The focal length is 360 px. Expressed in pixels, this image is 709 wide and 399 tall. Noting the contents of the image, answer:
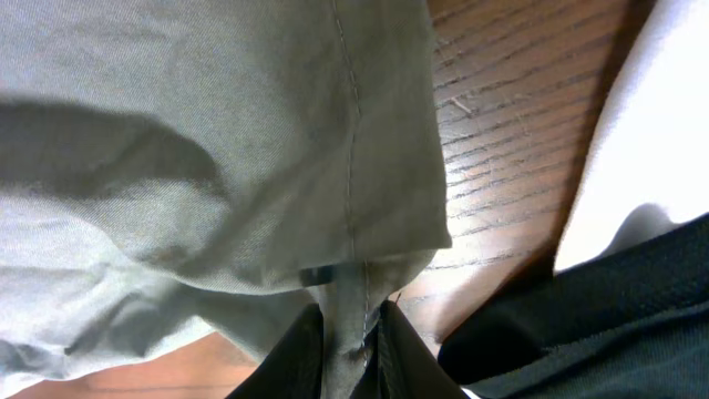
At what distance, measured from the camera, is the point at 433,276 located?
139 mm

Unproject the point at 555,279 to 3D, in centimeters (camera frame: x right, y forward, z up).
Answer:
(6.9, 12.0, -2.7)

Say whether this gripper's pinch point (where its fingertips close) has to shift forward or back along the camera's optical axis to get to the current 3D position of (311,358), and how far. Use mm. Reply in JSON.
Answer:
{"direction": "back", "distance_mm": 25}

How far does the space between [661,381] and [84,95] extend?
0.681 feet

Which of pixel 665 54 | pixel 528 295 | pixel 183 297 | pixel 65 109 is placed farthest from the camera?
pixel 183 297

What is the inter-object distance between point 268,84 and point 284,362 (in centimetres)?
6.5

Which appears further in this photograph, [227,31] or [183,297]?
[183,297]

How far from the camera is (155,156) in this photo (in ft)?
0.35

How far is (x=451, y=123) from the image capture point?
94mm

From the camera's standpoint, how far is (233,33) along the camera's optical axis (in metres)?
0.08

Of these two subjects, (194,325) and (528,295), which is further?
(194,325)

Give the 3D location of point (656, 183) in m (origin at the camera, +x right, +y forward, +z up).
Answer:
(0.079, 0.093, 0.004)

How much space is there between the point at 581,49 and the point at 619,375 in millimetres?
115

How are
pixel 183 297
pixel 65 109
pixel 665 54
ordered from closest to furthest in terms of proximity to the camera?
pixel 665 54, pixel 65 109, pixel 183 297

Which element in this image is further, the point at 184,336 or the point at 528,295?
the point at 184,336

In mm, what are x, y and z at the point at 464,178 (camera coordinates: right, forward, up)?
(34, 106, 6)

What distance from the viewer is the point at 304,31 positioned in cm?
8.2

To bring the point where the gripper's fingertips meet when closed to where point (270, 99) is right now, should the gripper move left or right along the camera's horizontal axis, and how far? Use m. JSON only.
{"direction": "left", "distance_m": 0.021}

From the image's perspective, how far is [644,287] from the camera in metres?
0.10

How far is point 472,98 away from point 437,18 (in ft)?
0.07

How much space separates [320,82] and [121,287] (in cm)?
13.5

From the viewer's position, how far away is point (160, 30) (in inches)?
3.33

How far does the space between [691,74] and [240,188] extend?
114 millimetres

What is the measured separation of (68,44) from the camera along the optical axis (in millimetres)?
88

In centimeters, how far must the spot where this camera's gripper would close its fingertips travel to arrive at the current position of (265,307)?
6.2

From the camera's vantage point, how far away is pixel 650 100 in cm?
8.0

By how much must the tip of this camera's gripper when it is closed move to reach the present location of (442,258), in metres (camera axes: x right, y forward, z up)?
(0.033, 0.036, 0.013)
